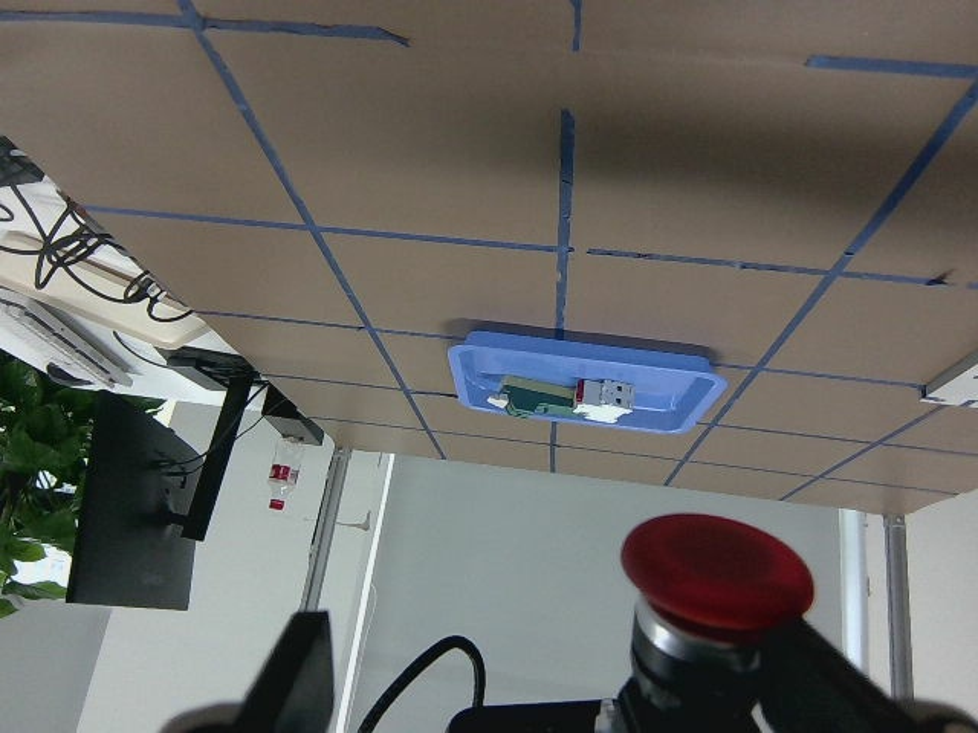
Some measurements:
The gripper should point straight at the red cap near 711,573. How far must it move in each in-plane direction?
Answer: You'd go 0.034 meters to the right and 0.017 meters up.
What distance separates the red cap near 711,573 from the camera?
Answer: The red cap near 711,573 sits about 0.147 meters away.
